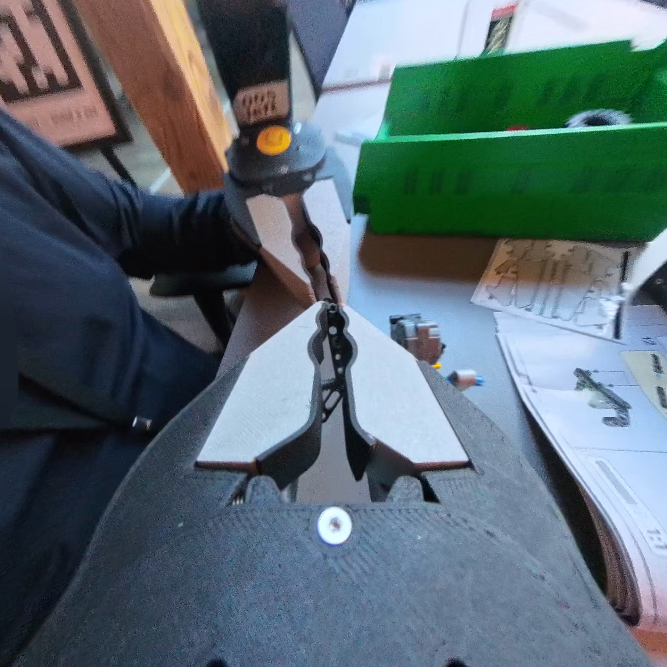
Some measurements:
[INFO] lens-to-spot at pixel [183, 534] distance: 49 mm
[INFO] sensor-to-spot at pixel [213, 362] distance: 404 mm
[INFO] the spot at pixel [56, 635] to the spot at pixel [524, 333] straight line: 273 mm
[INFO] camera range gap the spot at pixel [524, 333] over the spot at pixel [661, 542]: 105 mm
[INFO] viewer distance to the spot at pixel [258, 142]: 209 mm
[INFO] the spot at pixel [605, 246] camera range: 267 mm
